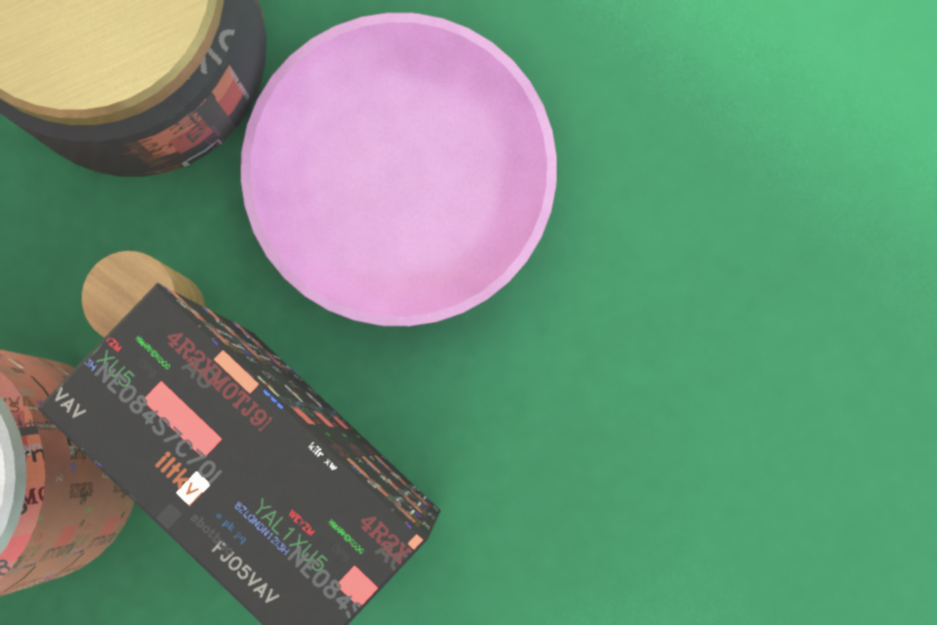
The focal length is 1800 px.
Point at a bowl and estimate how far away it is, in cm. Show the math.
Position in the image: (398, 169)
Opposite edges: (241, 169), (555, 169)
Span in pixels = 555 - 241 = 314 px
Actual span ≈ 9.9 cm
Depth = focal length × actual span / span in pixels = 1800 × 9.9 / 314 = 56.8 cm
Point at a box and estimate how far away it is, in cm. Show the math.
Position in the image: (241, 463)
Opposite edges: (107, 335), (377, 592)
Span in pixels = √((377 - 107)² + (592 - 335)²) = 373 px
Actual span ≈ 8.3 cm
Depth = focal length × actual span / span in pixels = 1800 × 8.3 / 373 = 40.1 cm
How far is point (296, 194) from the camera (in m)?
0.58
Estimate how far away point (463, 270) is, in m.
0.58
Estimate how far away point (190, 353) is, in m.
0.40
